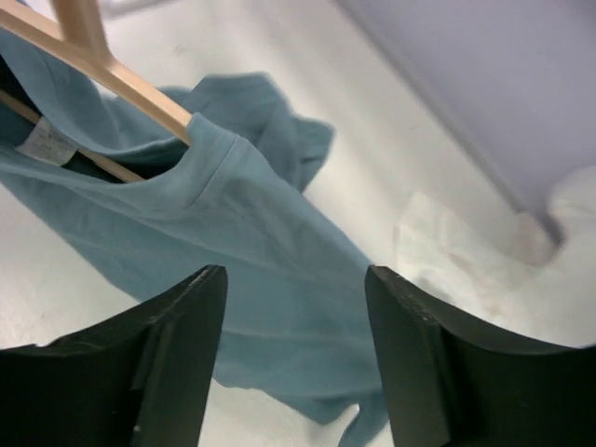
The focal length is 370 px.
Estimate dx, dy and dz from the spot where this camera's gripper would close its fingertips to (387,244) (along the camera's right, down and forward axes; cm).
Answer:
(12.5, 0.9, 34.6)

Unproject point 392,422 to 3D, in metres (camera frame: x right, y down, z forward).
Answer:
(0.030, 0.062, 0.112)

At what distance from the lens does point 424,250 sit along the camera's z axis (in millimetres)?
491

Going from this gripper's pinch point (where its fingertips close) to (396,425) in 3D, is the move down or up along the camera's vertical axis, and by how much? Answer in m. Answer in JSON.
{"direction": "down", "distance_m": 0.039}

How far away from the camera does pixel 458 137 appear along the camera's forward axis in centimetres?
59.0

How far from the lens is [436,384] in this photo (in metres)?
0.076

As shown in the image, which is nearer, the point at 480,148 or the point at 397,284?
the point at 397,284

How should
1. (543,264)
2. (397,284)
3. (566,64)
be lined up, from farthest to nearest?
(543,264) → (566,64) → (397,284)

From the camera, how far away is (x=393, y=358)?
0.110 meters

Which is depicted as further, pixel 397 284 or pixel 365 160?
pixel 365 160

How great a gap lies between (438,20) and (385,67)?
0.336 feet

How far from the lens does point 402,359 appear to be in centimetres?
10.1

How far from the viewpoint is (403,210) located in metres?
0.517

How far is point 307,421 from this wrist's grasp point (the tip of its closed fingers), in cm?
32.1

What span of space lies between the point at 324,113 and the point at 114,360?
52.7 centimetres

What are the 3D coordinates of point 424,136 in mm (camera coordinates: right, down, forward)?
(202, -134, 572)

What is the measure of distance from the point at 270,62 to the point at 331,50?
110mm

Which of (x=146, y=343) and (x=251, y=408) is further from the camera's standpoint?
(x=251, y=408)

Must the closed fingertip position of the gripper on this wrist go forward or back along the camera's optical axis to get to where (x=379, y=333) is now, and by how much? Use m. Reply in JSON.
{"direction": "back", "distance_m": 0.020}

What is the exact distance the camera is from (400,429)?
0.339 ft

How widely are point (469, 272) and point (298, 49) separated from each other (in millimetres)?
422

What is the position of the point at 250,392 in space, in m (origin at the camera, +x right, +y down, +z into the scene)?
(-0.048, 0.185, 0.396)

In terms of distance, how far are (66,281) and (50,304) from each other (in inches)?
1.06

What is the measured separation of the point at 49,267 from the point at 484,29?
2.035 ft

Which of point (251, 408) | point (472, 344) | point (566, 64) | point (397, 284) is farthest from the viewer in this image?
point (566, 64)

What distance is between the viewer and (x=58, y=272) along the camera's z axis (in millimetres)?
402

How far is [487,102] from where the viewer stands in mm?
542
